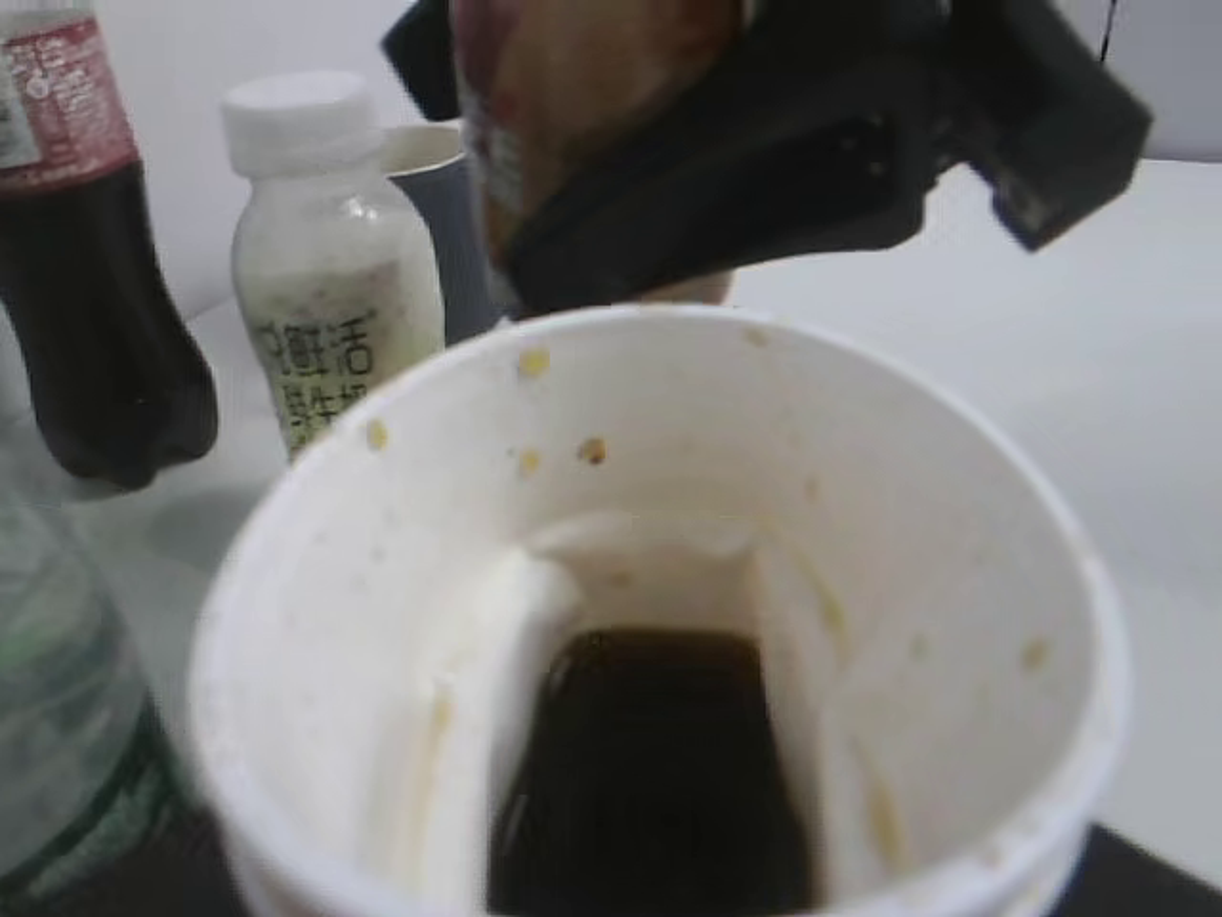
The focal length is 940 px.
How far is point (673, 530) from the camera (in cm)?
10.9
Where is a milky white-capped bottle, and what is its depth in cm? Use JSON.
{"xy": [331, 268], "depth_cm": 24.8}
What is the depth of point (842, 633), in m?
0.102
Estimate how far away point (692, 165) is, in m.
0.137
